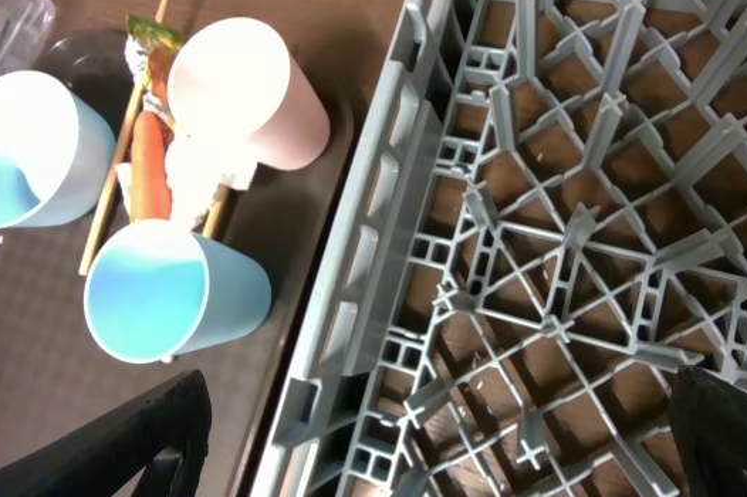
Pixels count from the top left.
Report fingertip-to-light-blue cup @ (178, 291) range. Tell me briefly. Around 26 centimeters to the light-blue cup @ (178, 291).
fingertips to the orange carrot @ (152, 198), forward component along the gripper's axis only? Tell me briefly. 24 centimeters.
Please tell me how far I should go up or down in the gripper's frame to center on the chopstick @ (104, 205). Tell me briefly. Move 5 centimeters down.
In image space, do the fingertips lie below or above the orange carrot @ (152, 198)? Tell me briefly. In the 2D image, the fingertips are below the orange carrot @ (152, 198).
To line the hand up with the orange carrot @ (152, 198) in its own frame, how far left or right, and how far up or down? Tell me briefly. Shift 21 centimeters to the left and 4 centimeters down.
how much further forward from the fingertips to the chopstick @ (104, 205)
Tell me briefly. Something like 25 centimeters.
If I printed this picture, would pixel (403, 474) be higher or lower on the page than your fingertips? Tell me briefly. In the picture, pixel (403, 474) appears lower than the fingertips.
